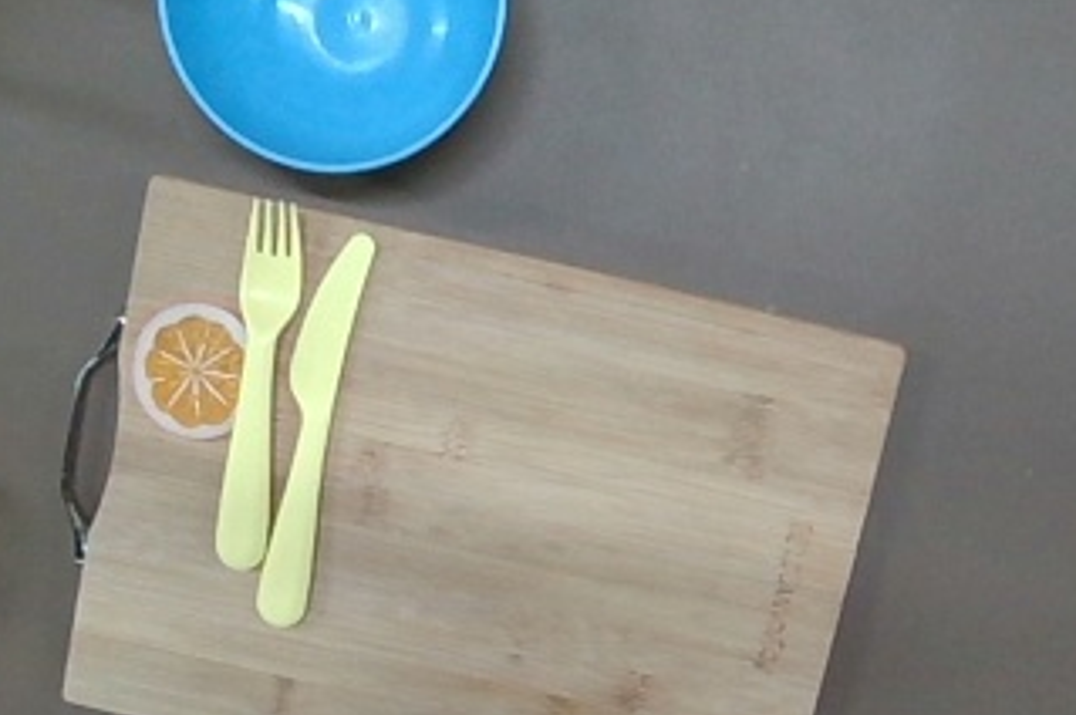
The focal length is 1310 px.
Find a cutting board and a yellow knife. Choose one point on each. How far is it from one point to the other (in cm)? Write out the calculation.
Cutting board: at (595, 494), depth ≈ 56.4 cm
Yellow knife: at (318, 352), depth ≈ 55.2 cm
Offset in the image plane ≈ 13.1 cm
Depth offset = 56.4 − 55.2 = 1.2 cm
Distance = √(offset in the image plane² + depth offset²) = √(13.1² + 1.2²) = 13.2 cm
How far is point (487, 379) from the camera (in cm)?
55.7
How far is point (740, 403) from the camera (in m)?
0.558
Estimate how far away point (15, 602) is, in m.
0.585
